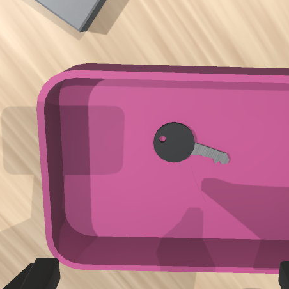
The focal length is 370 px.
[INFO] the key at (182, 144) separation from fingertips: 0.104 metres
